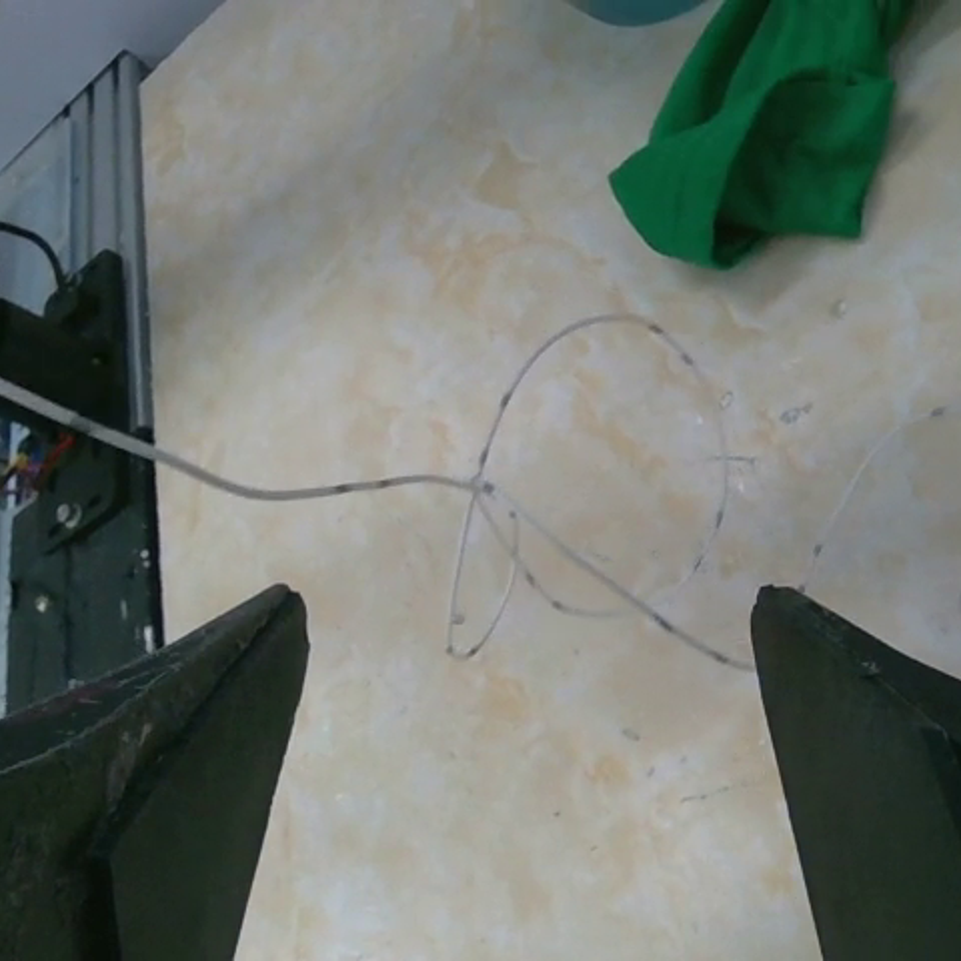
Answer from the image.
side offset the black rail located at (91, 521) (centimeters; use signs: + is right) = -24.9
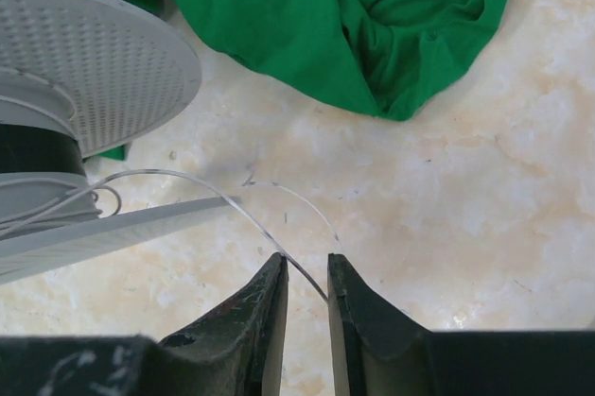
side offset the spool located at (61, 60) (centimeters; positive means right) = -8.1
